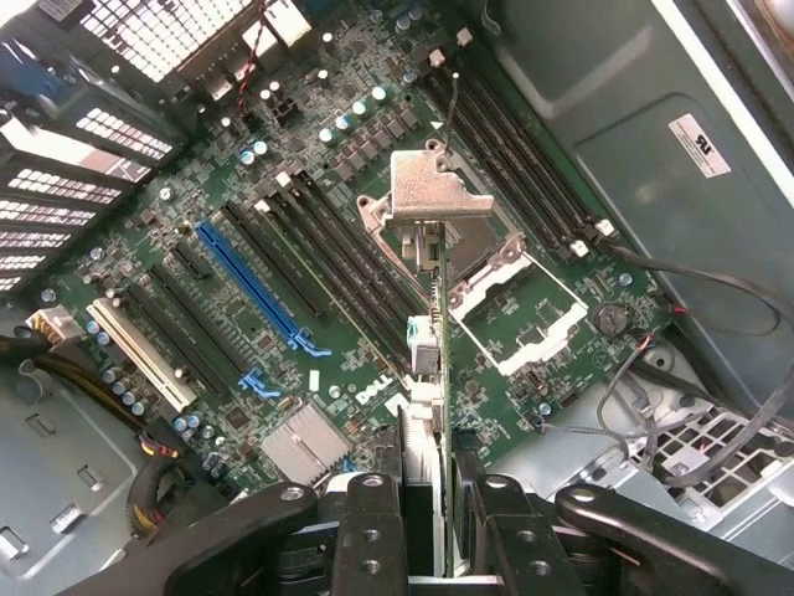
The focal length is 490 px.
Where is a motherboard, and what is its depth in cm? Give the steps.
Location: (243, 298)
Edges: (216, 110), (493, 462)
Apparent size = √((493 − 216)² + (462 − 110)²) = 448 px
Real size ≈ 28.8 cm
Distance = focal length × real size ÷ apparent size = 490 × 28.8 ÷ 448 = 31.5 cm
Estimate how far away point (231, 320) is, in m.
0.315
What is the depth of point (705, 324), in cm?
31.0
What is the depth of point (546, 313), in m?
0.322
